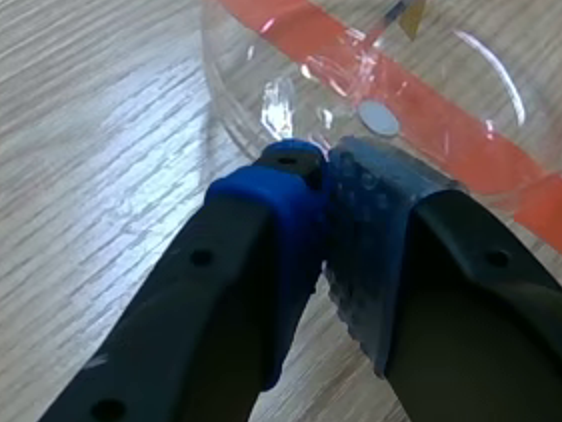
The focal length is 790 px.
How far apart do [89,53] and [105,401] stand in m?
0.15

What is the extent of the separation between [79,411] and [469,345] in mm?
45

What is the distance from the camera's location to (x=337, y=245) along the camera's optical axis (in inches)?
4.99

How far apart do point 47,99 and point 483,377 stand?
14.0cm

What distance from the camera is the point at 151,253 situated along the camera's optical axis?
17.3cm

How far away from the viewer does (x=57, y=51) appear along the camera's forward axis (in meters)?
0.20

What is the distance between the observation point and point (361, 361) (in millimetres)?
165

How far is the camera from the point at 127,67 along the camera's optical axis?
20.2cm

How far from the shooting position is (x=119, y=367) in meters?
0.07

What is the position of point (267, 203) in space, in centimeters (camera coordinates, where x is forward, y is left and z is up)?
(10.8, 0.2, 0.1)

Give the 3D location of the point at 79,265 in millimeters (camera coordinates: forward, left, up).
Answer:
(170, 44, -11)

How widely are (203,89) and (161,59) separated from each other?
15mm

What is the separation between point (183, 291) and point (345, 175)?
4.1cm

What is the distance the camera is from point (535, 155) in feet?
0.62

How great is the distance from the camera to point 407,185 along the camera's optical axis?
0.11 metres

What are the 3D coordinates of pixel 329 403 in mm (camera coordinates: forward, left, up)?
(159, -9, -38)

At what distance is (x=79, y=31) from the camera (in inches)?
8.19
